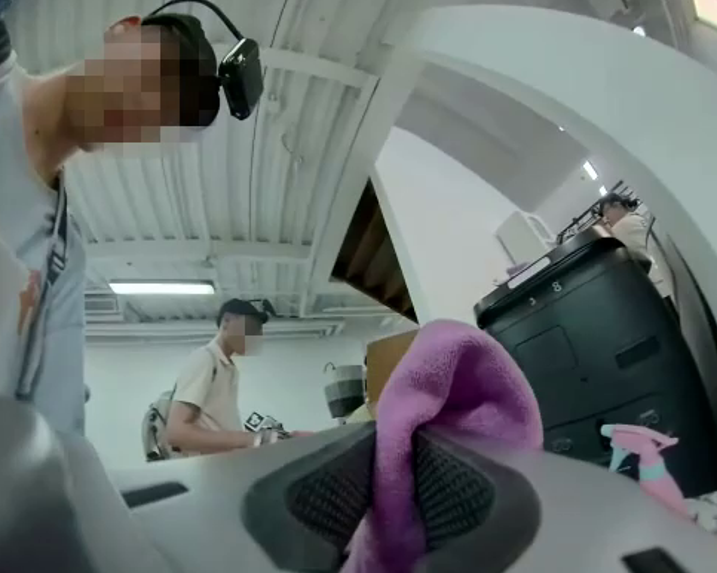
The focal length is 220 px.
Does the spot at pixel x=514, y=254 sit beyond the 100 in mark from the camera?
No
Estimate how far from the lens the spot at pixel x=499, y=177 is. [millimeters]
3146 mm
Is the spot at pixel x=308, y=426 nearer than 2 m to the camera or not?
No
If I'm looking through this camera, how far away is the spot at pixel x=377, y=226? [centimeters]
215 cm
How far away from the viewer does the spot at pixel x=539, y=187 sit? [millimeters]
3268 mm
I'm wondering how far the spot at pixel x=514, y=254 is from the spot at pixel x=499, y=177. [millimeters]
2566 mm
